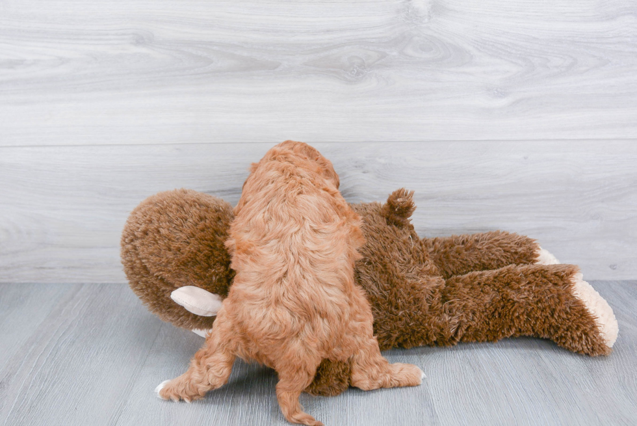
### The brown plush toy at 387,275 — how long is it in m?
0.580 m.

